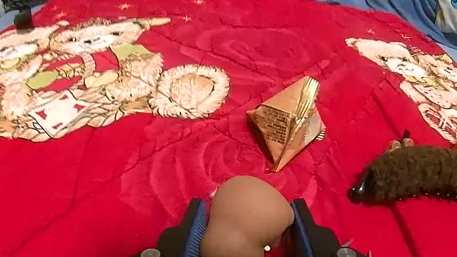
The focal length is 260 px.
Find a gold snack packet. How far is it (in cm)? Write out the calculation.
Position in the image: (289, 124)
Edge pixels: (275, 95), (307, 144)
Apparent span = sqrt((307 - 275)^2 + (144 - 95)^2) = 59 px
Actual span: about 3.6 cm
Depth = focal length * actual span / apparent span = 260 * 3.6 / 59 = 15.9 cm
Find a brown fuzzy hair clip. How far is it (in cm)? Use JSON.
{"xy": [423, 175], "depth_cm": 13.0}
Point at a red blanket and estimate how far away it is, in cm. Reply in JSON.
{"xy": [75, 186], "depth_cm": 11.8}
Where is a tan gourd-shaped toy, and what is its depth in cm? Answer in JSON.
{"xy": [246, 227], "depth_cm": 9.3}
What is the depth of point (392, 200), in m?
0.141
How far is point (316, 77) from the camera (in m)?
0.262
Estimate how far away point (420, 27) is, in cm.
61.2
